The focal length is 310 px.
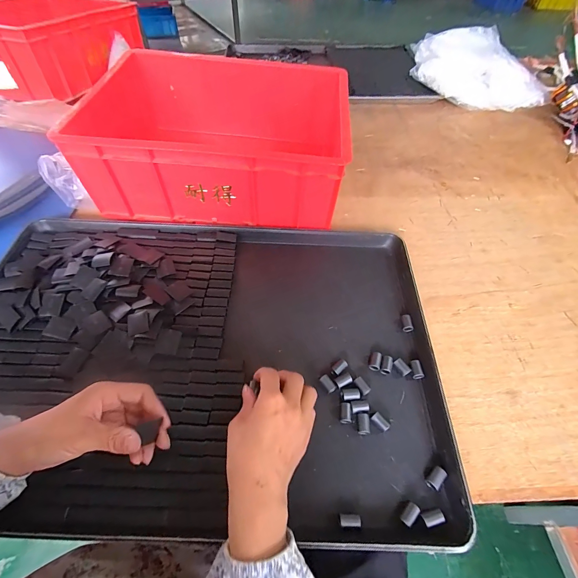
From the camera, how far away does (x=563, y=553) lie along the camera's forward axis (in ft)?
2.419

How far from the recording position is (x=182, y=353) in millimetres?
383

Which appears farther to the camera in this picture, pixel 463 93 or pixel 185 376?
pixel 463 93

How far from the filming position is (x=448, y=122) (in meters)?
0.773

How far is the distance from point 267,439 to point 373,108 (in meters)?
0.853

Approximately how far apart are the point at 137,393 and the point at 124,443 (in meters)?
0.047

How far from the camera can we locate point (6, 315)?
0.406 meters

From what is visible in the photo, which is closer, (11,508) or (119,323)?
(11,508)

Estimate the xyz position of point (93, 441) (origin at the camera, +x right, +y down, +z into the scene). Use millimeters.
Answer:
(-175, 137, 275)

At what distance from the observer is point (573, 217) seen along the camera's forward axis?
0.576 metres

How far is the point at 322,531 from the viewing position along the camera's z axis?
11.49 inches

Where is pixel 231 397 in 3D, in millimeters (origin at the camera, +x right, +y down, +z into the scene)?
(-66, 125, 355)

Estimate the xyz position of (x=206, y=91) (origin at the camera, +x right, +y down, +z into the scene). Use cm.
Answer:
(-16.3, -38.8, 60.6)

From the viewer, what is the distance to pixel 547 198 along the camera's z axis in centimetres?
61.0

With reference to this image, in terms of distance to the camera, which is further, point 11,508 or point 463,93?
point 463,93

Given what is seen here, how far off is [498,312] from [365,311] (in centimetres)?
19.4

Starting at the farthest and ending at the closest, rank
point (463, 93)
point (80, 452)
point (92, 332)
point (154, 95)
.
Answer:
point (463, 93), point (154, 95), point (92, 332), point (80, 452)

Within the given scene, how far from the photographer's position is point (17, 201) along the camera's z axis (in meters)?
0.507

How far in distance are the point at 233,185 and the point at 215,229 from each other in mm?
84

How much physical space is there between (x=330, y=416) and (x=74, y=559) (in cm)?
31.3

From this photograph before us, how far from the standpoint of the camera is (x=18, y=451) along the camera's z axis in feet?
0.855

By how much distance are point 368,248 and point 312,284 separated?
12.0cm

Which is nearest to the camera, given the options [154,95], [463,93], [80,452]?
[80,452]
